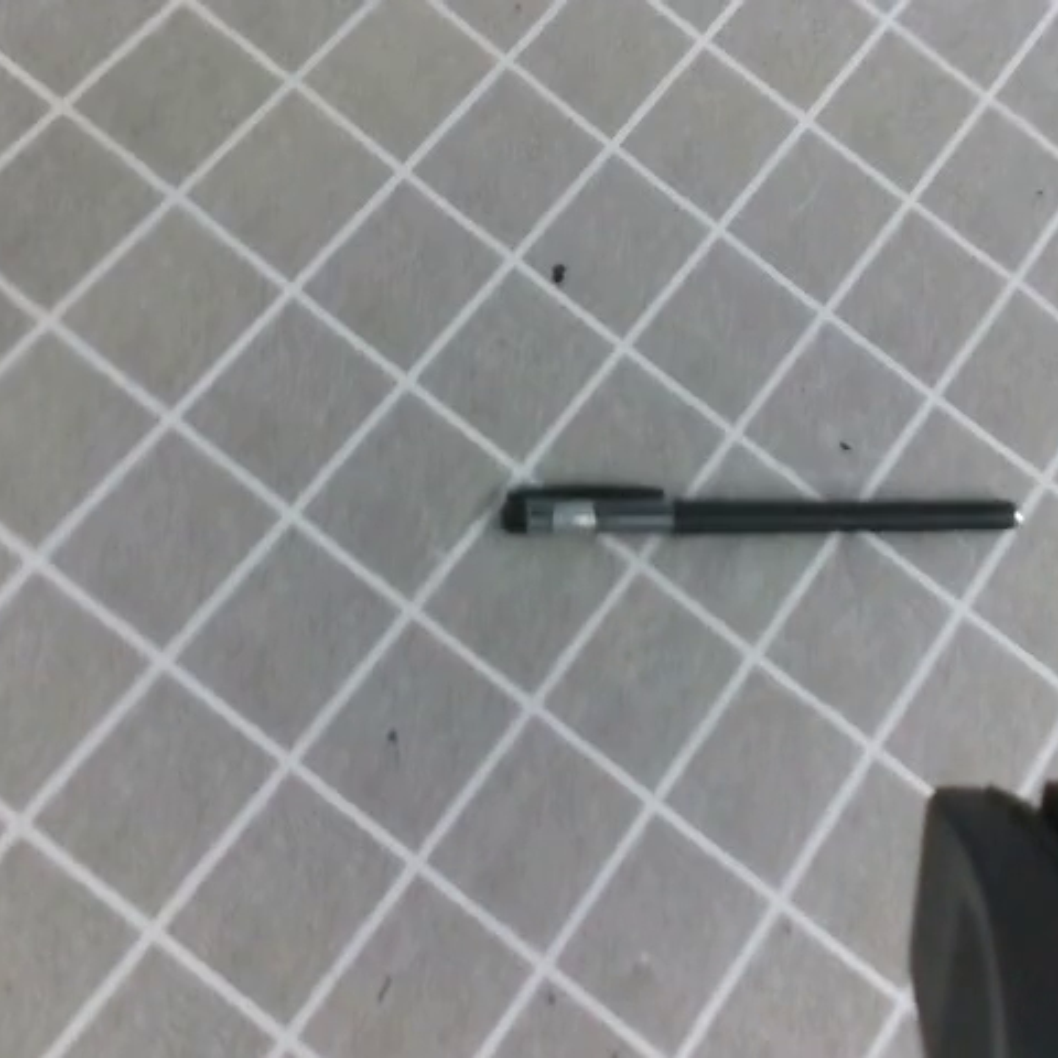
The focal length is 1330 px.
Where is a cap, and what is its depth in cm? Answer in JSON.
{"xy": [580, 514], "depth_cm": 34.6}
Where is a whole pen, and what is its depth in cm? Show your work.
Pixel: (761, 519)
Edges: (501, 509), (1017, 509)
Size in the image = 1017 - 501 = 516 px
Real size: about 14.6 cm
Distance from the camera = focal length * real size / size in the image = 1330 * 14.6 / 516 = 37.6 cm
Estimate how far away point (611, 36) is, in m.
0.40
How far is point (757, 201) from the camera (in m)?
0.39
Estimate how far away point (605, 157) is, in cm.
38.2
